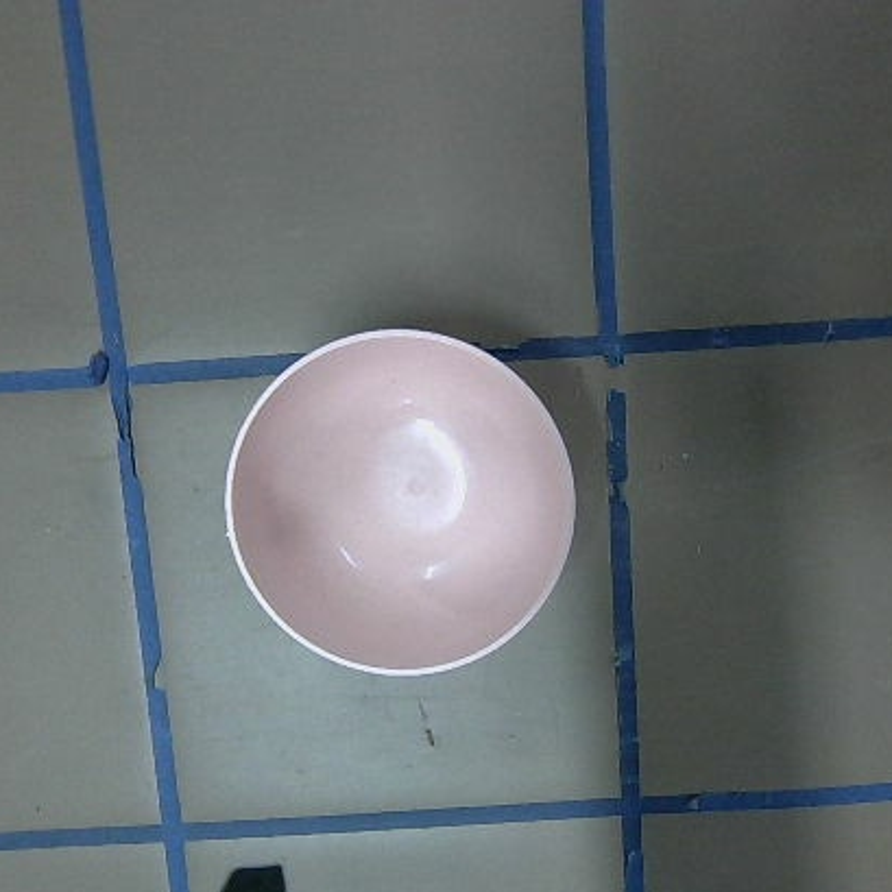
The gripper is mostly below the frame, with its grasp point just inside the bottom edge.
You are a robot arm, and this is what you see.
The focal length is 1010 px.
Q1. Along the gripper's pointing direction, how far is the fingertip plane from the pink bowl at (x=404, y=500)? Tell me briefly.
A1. Roughly 335 mm ahead of the tips.

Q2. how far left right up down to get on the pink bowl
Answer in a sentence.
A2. I'd say 64 mm to the left and 35 mm up.

